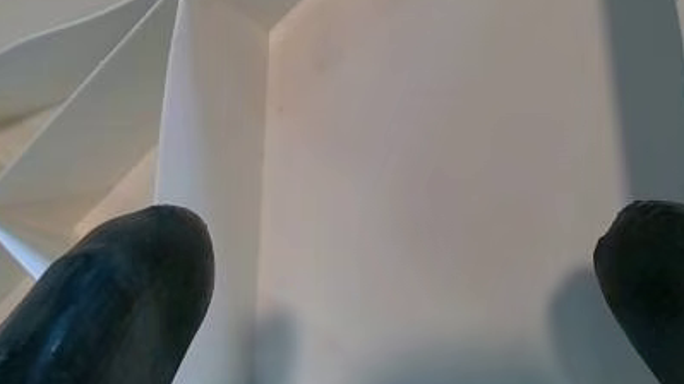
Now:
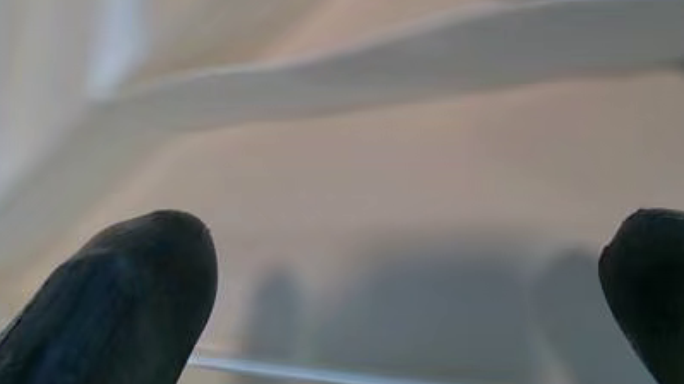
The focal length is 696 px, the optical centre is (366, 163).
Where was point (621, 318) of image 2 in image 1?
on the gripper
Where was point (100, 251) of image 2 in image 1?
on the gripper
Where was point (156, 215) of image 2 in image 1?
on the gripper
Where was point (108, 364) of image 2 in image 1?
on the gripper
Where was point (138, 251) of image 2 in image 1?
on the gripper
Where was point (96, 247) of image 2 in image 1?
on the gripper
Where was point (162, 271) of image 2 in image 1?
on the gripper
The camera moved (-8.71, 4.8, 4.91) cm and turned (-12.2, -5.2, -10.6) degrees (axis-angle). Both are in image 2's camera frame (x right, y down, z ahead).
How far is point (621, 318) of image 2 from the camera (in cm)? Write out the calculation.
In image 1: it moves with the camera, so can't triangulate
Depth by eye ≈ 10.1 cm
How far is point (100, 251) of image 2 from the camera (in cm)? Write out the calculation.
In image 1: it moves with the camera, so can't triangulate
Depth by eye ≈ 7.9 cm
